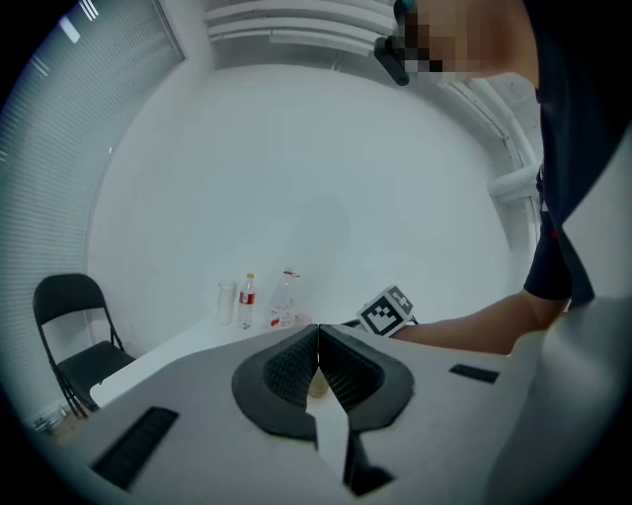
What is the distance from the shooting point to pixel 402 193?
74.0 cm

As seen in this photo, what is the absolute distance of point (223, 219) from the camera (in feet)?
2.090

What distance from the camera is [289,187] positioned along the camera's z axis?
679 millimetres

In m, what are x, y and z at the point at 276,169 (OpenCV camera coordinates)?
(-0.206, -0.416, 0.678)

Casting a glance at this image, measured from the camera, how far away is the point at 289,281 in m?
0.584

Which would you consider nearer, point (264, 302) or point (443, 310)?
point (264, 302)

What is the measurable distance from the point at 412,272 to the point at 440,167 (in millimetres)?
811

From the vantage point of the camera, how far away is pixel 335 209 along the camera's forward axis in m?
0.694

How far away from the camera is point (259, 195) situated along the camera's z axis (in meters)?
0.662

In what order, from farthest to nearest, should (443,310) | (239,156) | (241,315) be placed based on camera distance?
(443,310) → (239,156) → (241,315)

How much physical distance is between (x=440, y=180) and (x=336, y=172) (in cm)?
75.4

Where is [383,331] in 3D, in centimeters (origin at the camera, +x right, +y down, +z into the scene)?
(10.6, 12.8, 20.9)

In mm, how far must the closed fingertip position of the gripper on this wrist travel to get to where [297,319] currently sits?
592

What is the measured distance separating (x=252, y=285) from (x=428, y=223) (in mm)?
995

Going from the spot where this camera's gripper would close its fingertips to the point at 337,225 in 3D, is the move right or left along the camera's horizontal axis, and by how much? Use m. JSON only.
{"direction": "right", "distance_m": 0.087}

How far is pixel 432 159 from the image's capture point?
789 mm

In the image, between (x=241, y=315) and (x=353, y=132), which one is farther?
(x=353, y=132)

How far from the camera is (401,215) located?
28.77 inches

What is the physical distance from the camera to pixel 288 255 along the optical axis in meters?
0.660

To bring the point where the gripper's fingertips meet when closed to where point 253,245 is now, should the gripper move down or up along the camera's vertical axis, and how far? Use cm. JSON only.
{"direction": "up", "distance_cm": 8.4}

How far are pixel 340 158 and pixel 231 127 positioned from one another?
686mm

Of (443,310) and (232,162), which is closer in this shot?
(232,162)

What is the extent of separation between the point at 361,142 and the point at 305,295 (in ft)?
2.947

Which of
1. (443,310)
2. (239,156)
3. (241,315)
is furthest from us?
(443,310)

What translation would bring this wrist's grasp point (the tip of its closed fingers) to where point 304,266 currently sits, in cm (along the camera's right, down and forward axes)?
(-6.4, 1.5, 55.5)

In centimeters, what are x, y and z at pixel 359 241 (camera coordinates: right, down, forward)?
(20.6, -5.1, 69.8)

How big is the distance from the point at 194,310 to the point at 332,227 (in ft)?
2.612
